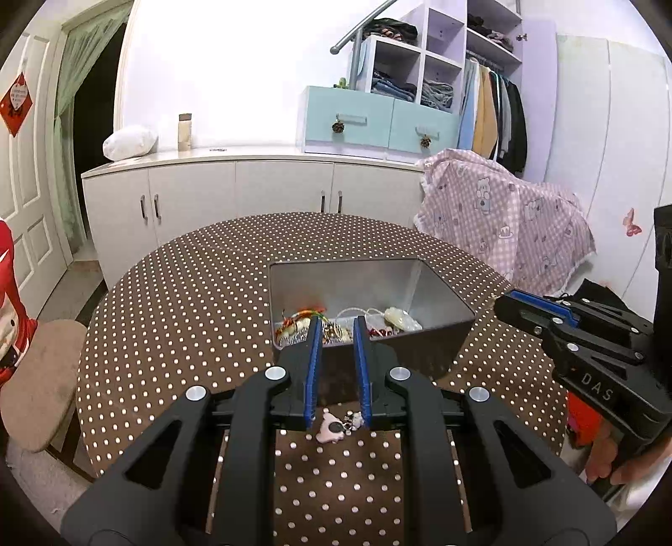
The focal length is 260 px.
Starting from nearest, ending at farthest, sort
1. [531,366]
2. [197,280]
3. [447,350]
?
1. [447,350]
2. [531,366]
3. [197,280]

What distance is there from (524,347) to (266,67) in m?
1.477

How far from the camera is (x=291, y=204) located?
97.7cm

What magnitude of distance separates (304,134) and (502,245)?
2.730ft

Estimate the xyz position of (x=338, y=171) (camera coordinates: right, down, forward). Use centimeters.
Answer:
(0.3, -34.0, 95.7)

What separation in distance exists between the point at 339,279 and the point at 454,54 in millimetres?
1424

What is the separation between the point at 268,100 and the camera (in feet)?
3.698

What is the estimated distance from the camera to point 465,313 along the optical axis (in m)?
0.177

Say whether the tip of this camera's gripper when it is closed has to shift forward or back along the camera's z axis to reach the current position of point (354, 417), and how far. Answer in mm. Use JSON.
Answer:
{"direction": "forward", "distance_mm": 26}

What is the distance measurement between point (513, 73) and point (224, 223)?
1766 millimetres

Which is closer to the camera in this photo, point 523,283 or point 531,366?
point 531,366

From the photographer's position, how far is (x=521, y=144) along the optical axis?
105.0cm

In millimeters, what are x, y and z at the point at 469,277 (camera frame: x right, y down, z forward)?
(192, 25, 345)

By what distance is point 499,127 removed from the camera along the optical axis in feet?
3.325

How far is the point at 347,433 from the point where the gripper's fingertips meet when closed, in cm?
8.2

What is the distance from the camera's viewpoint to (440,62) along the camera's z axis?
2.994 feet

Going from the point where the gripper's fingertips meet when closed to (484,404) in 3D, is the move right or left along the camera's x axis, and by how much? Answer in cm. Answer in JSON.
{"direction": "right", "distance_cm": 4.2}

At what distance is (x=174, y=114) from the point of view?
1022mm

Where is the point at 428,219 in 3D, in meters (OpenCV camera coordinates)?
(0.398, -0.179, 1.092)

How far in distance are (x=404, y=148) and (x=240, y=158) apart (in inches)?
27.44

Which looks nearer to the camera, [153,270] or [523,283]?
[153,270]

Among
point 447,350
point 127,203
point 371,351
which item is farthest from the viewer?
point 127,203

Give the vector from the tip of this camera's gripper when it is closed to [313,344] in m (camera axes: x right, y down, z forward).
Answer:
(-0.009, -0.003, -0.037)

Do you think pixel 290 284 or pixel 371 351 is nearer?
pixel 371 351

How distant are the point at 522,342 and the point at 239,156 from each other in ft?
3.141

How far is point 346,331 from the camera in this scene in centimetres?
23.0

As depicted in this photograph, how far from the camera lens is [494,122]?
3.218 feet
